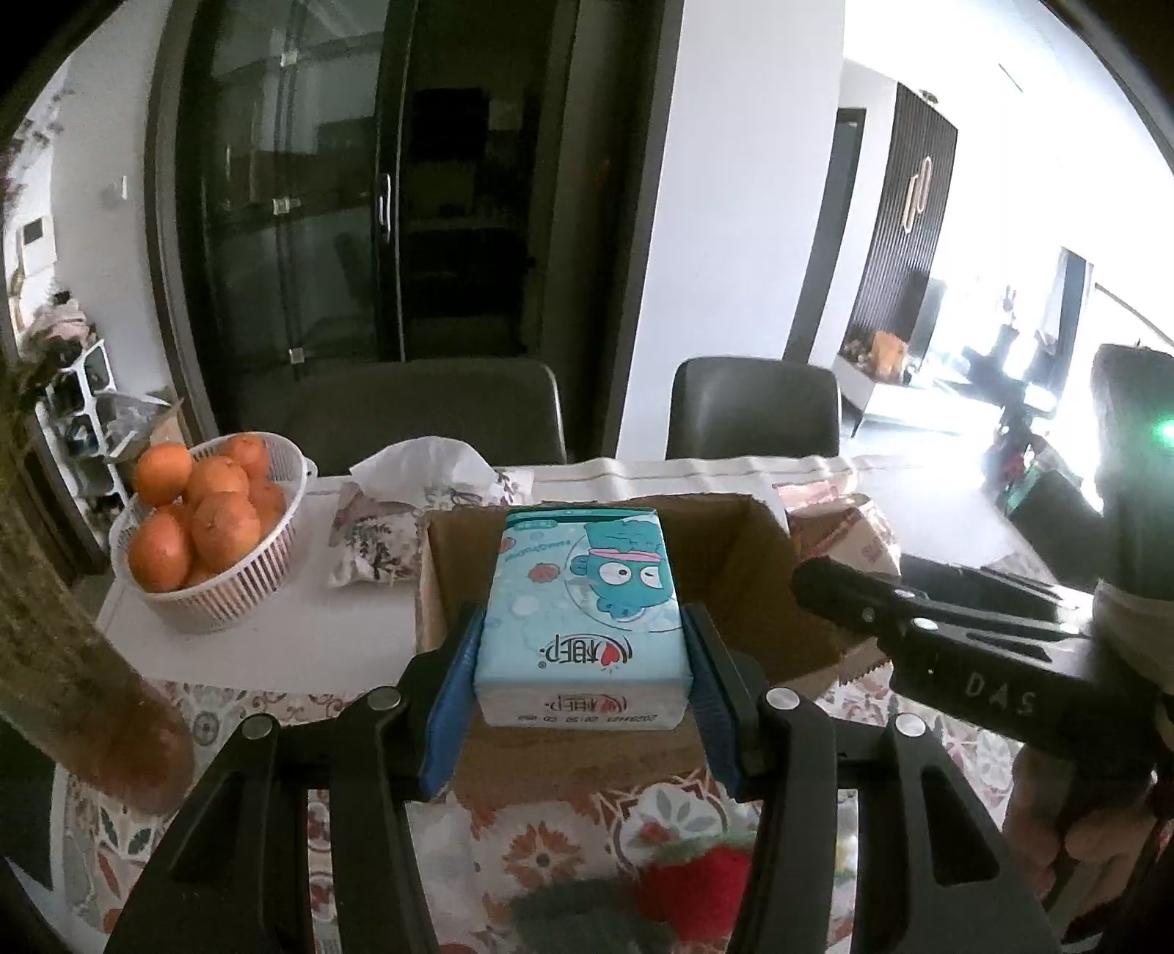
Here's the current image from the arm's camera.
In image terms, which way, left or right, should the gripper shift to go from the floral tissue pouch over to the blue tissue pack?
right
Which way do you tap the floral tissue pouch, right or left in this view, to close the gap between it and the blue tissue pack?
right
